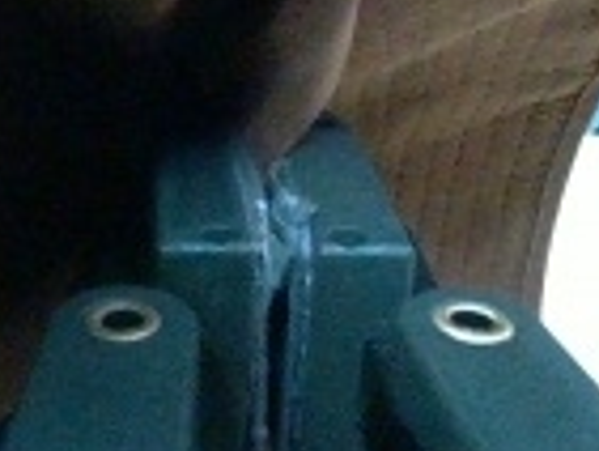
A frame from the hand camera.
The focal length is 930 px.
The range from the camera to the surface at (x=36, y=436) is 6.0 cm.
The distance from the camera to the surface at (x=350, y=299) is 8.4 cm.
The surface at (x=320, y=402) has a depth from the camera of 8.8 cm.
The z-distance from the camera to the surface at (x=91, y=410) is 6.3 cm.
